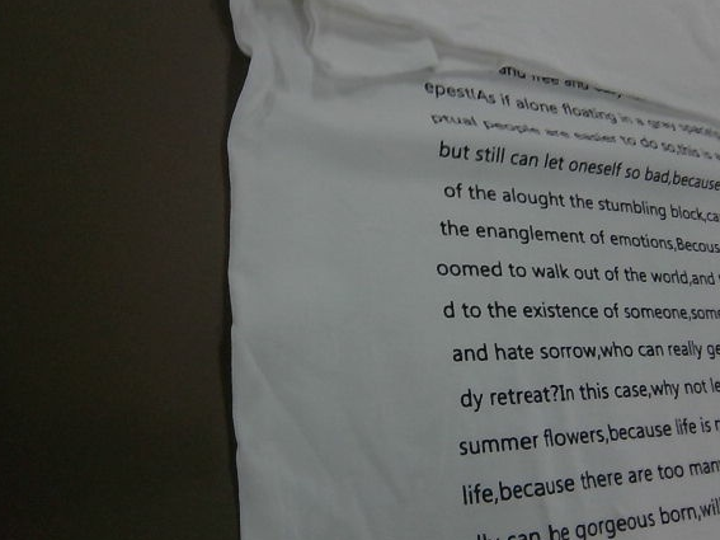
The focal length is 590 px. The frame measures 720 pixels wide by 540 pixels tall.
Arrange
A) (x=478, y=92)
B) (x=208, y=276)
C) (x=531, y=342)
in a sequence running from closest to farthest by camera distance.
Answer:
(x=208, y=276)
(x=531, y=342)
(x=478, y=92)

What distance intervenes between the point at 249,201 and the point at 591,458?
8.44 inches

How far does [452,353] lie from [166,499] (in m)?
0.144

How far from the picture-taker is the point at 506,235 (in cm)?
31.3

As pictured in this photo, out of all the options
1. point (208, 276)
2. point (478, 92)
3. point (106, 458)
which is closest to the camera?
point (106, 458)

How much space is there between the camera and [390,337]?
284mm

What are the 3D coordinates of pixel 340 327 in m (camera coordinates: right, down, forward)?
(-0.009, 0.027, 0.278)

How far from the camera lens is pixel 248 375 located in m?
0.266

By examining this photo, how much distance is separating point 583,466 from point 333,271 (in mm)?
161

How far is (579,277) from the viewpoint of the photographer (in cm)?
31.9

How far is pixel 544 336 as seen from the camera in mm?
306

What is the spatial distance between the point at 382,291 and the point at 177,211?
0.341ft

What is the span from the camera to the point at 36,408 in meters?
0.241

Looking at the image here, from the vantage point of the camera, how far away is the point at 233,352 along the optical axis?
26.6 cm

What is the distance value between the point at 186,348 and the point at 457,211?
15.1 cm

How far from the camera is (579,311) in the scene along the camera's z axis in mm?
315

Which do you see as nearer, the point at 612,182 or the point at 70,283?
the point at 70,283

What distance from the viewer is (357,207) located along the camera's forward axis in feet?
0.971

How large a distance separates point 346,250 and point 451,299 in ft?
0.193

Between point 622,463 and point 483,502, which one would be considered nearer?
point 483,502

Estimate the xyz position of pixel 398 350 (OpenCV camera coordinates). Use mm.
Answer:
(18, 38, 283)

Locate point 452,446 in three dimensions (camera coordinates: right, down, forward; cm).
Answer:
(4.4, 8.4, 28.2)
